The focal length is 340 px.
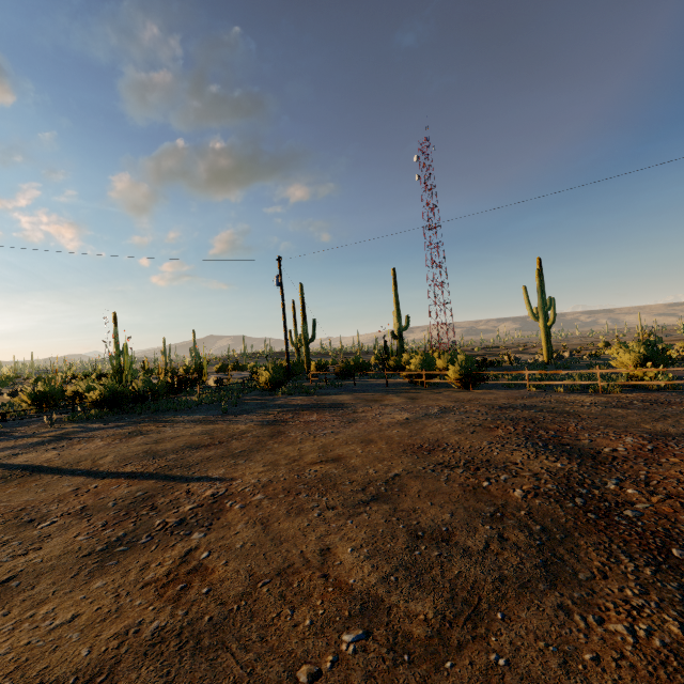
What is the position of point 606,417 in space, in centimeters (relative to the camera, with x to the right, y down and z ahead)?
(606, 173, 784)

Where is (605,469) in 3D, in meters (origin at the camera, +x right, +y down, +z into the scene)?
(3.60, 1.74, 4.67)

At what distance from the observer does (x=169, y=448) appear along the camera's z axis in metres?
8.33

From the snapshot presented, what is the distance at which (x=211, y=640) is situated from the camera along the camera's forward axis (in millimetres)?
2395

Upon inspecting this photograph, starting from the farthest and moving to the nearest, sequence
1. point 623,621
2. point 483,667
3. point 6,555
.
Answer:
point 6,555 > point 623,621 > point 483,667

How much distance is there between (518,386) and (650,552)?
13.8 m

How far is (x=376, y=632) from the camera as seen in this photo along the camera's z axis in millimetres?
2348

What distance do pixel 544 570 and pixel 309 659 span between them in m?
1.98

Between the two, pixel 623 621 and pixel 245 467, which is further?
pixel 245 467

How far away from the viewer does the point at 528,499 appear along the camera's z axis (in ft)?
13.2

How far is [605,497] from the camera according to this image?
13.0ft

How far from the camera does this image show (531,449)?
5.71m

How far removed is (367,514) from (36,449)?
10179 mm

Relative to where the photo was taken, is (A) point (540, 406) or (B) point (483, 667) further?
(A) point (540, 406)

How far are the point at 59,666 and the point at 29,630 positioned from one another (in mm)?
679

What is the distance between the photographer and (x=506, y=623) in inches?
91.5

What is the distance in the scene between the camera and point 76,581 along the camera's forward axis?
3.25 metres

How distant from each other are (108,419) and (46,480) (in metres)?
8.39

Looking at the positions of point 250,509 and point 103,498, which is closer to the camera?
point 250,509

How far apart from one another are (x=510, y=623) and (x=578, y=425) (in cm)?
617

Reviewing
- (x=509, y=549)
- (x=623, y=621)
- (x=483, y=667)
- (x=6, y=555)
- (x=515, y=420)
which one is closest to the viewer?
(x=483, y=667)

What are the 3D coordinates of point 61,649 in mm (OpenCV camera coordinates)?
(-1983, 2172, 2418)

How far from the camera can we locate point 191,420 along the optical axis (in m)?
12.2
